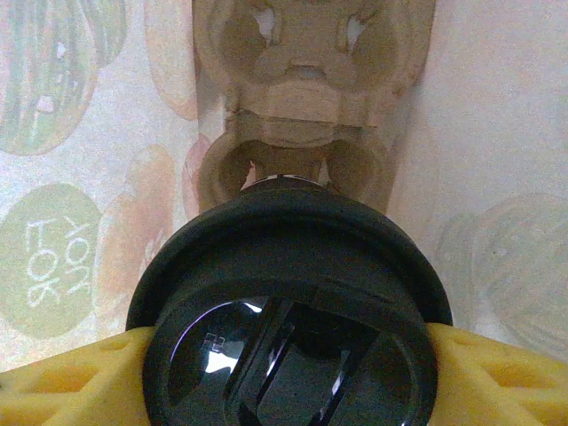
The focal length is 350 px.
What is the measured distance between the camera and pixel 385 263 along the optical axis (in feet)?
0.273

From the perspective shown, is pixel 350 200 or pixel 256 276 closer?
pixel 256 276

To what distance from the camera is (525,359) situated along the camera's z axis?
70 millimetres

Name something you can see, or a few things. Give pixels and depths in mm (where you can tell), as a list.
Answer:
- brown tray (302,98)
- takeout coffee (287,257): 71 mm

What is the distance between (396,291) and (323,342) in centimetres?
1.9

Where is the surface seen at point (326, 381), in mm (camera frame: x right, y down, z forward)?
(9, 37, 77)

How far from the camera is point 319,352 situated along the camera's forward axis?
0.075 meters

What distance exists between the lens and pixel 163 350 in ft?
0.239

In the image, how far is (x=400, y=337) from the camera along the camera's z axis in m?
0.070

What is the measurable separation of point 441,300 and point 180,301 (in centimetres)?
6.4

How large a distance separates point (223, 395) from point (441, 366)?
5.0cm

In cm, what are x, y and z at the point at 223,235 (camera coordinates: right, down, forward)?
(-1.4, 0.5, 8.0)

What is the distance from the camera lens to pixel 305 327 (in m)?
0.073

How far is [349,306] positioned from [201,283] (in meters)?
0.029

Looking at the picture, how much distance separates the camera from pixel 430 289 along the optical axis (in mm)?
86

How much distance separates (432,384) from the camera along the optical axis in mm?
79
